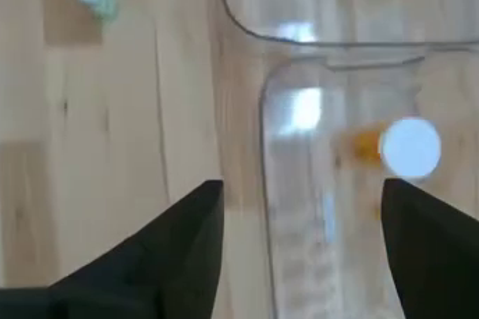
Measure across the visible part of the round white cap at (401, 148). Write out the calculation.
Real span ≈ 4.6 cm
Edge pixels: (379, 148), (440, 148)
Span in the image = 440 − 379 = 61 px
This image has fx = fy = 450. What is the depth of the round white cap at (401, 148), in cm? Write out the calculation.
Distance = focal length × real span / span in the image = 450 × 4.6 / 61 = 33.9 cm
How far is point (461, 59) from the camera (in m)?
0.417
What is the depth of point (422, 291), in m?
0.082
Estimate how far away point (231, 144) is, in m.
0.385
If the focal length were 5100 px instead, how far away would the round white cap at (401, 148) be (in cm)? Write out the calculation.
Distance = focal length × real span / span in the image = 5100 × 4.6 / 61 = 384.6 cm
